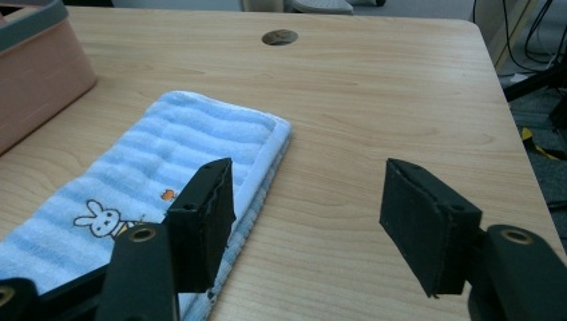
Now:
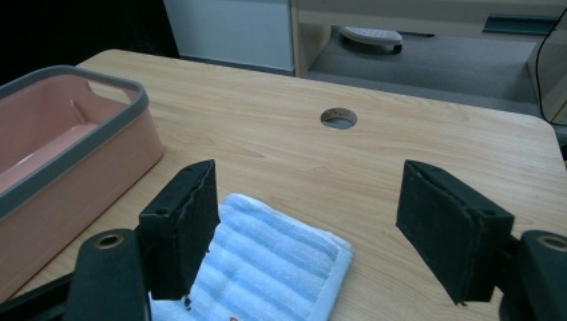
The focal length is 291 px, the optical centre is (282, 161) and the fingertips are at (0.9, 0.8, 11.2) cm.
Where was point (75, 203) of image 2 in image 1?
out of view
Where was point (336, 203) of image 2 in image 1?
[277, 99]
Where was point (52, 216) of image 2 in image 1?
out of view
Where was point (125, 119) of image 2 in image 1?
[38, 25]
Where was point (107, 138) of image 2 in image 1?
[17, 42]
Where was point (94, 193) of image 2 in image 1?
[13, 107]
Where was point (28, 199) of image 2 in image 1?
out of view
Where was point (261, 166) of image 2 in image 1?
[201, 80]
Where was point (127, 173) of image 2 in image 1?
[53, 92]
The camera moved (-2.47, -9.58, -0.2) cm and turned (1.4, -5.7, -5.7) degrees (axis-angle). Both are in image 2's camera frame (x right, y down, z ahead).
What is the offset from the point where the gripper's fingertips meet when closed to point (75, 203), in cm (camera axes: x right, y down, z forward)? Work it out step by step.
Same point in image 1: out of view, so can't triangulate
Estimated depth ≈ 27.0 cm
Right of the camera ≈ -19.4 cm
Down from the camera ≈ 4.0 cm
Offset = (right, down, depth) - fingertips = (-19.4, 4.0, 27.0) - (0.9, 0.8, 11.2) = (-20.3, 3.2, 15.8) cm
Would closing now pinch that exact spot? no
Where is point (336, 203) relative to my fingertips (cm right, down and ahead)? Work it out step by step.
Same point in image 1: (277, 99)
Lens distortion: small
With the camera's turn undone = (277, 99) rotated by (-1.4, 5.7, 5.7) degrees = (312, 107)
Parallax in y = 107 - 203 = -96 px
Pixels from centre = 107 - 161 = -54 px
Depth = (focal length × move down - pixels from centre × move ahead) / parallax = (291 × (-9.58) - (-54) × (-0.2)) / (-96) = (-2787.78 - 10.8) / (-96) = -2798.58 / (-96) = 29.2 cm
Right of the camera = (x - centre x) × depth / focal length = (336 - 282) × 29.2 / 291 = 5.4 cm
Down from the camera = (y - centre y) × depth / focal length = (203 - 161) × 29.2 / 291 = 4.2 cm
Offset = (right, down, depth) - fingertips = (5.4, 4.2, 29.2) - (0.9, 0.8, 11.2) = (4.5, 3.4, 18.0) cm
Would closing now pinch that exact spot? no
